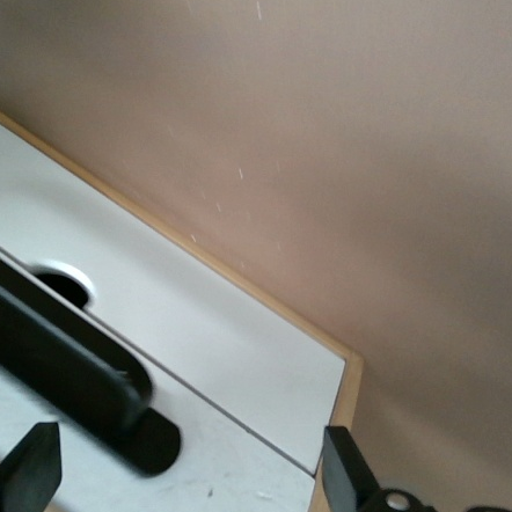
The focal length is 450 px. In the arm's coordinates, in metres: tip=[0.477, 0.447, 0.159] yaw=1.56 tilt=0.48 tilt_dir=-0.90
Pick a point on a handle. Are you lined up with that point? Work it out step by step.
Handle: pixel (4, 328)
Going straight down, the gripper lands at: (296, 272)
Gap right in the image ≈ -0.107 m
Gap up in the image ≈ 0.013 m (measured in the arm's xy plane; from this camera angle, the point appears below the landing spot)
Image right, in the arm's axes = (cos(yaw), sin(yaw)) = (cos(1.56), sin(1.56)) = (0.011, 1.000)
Image up, in the arm's axes = (-sin(yaw), cos(yaw)) = (-1.000, 0.011)
Move = gap right · image right + gap up · image up = -0.107 · (0.011, 1.000) + 0.013 · (-1.000, 0.011) = (-0.014, -0.107) m
New position = tip + move = (0.477, 0.447) + (-0.014, -0.107) = (0.463, 0.340) m
Distance to move = √((-0.014)² + (-0.107)²) = 0.108 m
Lined up (within 0.02 m)? 0.108 ≥ 0.02, so no
